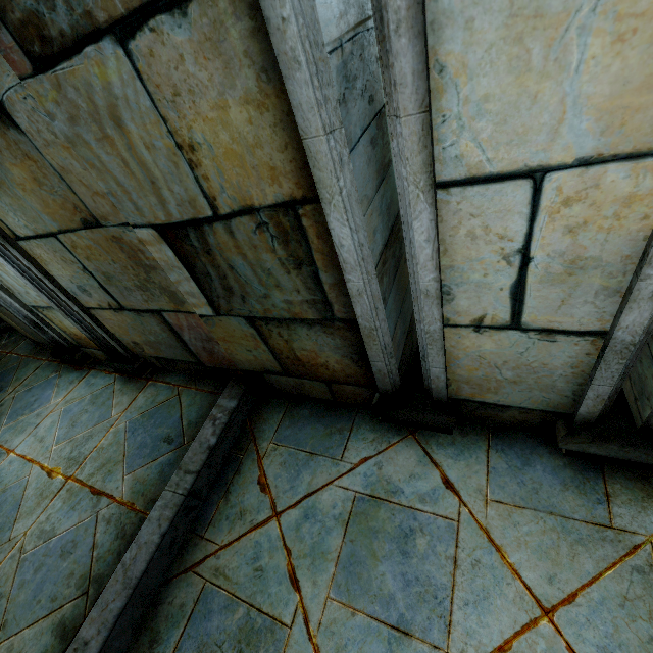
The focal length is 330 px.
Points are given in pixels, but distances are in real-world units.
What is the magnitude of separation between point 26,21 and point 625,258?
6.92 ft

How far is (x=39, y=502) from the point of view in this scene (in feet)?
8.11

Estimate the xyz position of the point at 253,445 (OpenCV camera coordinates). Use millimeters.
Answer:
(-512, 835, 2293)

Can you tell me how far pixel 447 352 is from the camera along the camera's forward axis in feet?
5.22

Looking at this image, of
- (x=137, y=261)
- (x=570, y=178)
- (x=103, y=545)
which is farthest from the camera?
(x=103, y=545)

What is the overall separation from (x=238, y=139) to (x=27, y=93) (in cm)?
95

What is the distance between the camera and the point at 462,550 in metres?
1.56

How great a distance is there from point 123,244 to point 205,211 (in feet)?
2.38

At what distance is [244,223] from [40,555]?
2602 millimetres

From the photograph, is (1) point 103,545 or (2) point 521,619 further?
(1) point 103,545

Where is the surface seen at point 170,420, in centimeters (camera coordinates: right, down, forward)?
(-128, 77, 268)

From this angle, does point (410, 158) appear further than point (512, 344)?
No

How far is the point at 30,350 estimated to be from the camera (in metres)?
4.23

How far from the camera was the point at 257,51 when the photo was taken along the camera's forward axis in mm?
938

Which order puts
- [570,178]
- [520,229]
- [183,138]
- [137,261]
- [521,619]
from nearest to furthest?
[570,178]
[520,229]
[183,138]
[521,619]
[137,261]

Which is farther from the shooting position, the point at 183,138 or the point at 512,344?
the point at 512,344

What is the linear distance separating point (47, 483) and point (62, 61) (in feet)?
9.51

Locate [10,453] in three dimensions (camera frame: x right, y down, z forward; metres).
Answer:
(-2.85, 1.15, 2.95)

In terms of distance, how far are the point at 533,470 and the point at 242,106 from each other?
2.10 meters

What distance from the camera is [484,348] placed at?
1.49 metres

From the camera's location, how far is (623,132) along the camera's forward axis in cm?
80

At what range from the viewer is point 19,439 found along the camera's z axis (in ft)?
10.0

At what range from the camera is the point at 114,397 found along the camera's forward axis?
309 centimetres
